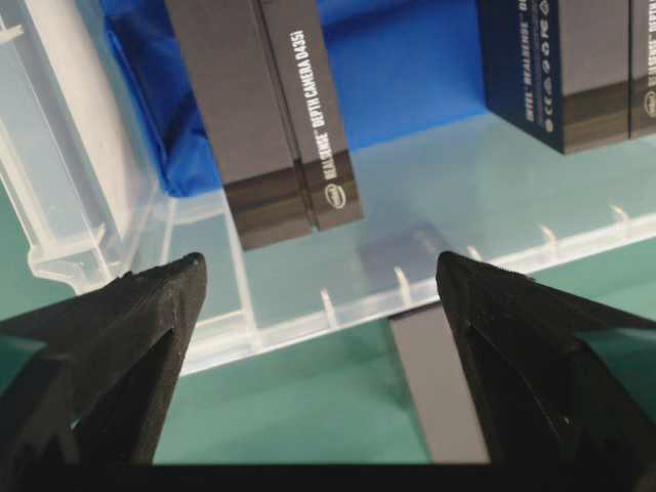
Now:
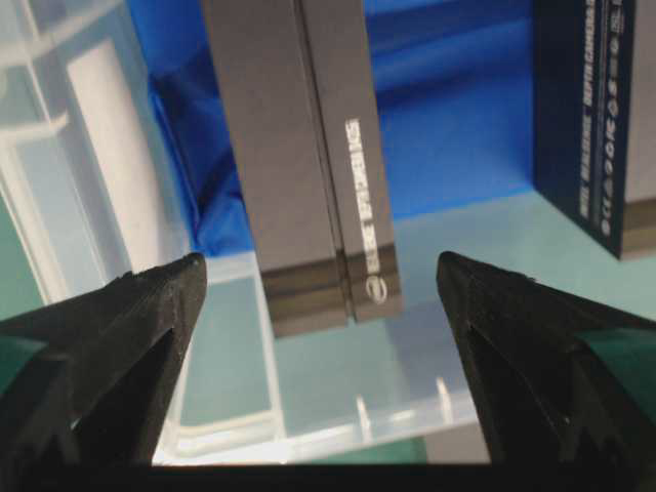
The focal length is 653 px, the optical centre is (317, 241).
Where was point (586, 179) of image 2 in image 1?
[529, 84]
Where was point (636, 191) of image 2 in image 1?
[571, 83]
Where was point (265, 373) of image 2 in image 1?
[236, 283]
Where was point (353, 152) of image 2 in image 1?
[300, 60]
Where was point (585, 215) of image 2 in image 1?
[531, 119]
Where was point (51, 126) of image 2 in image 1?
[6, 32]
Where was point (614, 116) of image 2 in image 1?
[546, 14]
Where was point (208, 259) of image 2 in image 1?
[180, 201]
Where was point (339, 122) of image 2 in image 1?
[284, 31]
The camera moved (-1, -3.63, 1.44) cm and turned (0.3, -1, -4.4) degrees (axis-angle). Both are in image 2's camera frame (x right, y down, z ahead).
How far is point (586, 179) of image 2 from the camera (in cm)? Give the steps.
In image 1: (529, 84)
Lens distortion: small
With the camera's turn undone = (529, 84) rotated by (-0.3, 1, 4.4) degrees = (553, 104)
Shift in y = 104 - 179 = -75 px
Pixels from centre = 104 - 241 = -137 px
Depth = (focal length * move down - pixels from centre * move ahead) / shift = (653 * (-3.63) - (-137) * 1.44) / (-75) = (-2370.39 - (-197.28)) / (-75) = -2173.11 / (-75) = 29.0 cm
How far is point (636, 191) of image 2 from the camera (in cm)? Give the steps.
In image 1: (571, 83)
Lens distortion: small
With the camera's turn undone = (571, 83) rotated by (-0.3, 1, 4.4) degrees = (595, 106)
Shift in y = 106 - 191 = -85 px
Pixels from centre = 106 - 241 = -135 px
Depth = (focal length * move down - pixels from centre * move ahead) / shift = (653 * (-3.63) - (-135) * 1.44) / (-85) = (-2370.39 - (-194.4)) / (-85) = -2175.99 / (-85) = 25.6 cm
